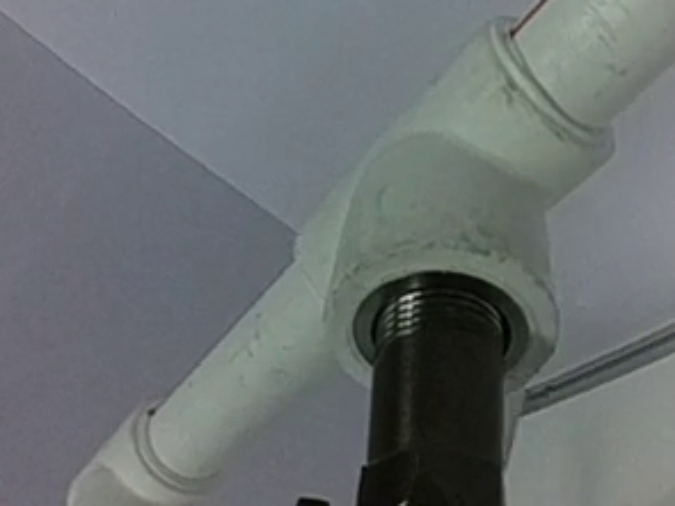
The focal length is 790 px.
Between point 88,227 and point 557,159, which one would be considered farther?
point 88,227

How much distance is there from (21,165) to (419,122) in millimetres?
597

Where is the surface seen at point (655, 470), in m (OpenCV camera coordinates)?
(0.249, 0.180, 0.582)

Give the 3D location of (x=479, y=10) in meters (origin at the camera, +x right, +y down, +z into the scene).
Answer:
(0.097, -0.168, 0.522)

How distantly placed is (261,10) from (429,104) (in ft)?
1.59

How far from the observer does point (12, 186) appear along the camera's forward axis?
64.5 centimetres

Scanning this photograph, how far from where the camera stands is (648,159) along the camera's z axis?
563mm

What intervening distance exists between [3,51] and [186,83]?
7.38 inches

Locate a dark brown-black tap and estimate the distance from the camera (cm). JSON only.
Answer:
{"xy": [438, 415], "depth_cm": 10.4}

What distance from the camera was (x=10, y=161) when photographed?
2.143 ft

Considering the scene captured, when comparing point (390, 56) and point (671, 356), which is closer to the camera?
point (390, 56)

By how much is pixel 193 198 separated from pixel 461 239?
63.9 cm

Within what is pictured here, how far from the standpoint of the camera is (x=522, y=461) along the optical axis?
2.484 feet

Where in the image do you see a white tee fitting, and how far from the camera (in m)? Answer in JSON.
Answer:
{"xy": [438, 209], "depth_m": 0.122}

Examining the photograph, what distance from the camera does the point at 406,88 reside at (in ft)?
1.96

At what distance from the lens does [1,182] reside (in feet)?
2.10

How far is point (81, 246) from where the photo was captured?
0.66 metres

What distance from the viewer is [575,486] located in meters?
0.66

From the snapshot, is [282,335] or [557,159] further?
[282,335]
